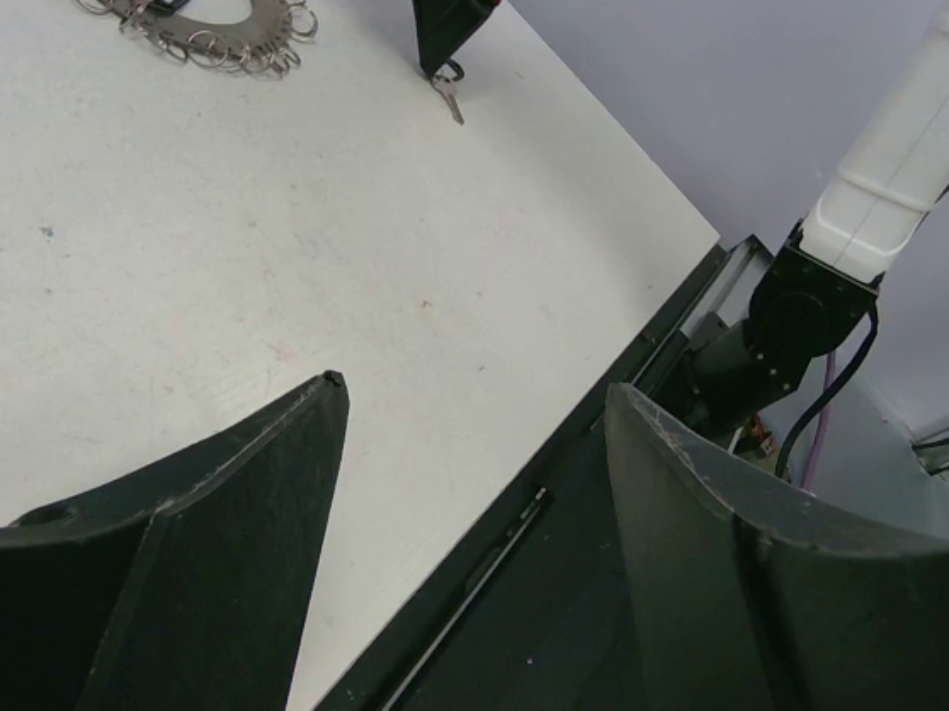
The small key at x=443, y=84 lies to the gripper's left.
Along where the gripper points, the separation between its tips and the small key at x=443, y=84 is 410 millimetres.
